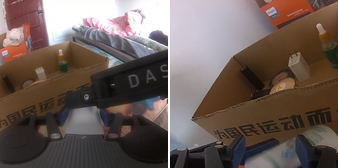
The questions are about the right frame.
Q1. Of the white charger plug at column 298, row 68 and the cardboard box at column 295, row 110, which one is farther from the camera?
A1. the white charger plug

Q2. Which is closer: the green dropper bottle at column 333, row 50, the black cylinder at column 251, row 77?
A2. the green dropper bottle

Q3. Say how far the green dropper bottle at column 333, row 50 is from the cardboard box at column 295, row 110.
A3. 0.159 metres

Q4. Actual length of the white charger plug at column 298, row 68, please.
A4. 0.066 metres

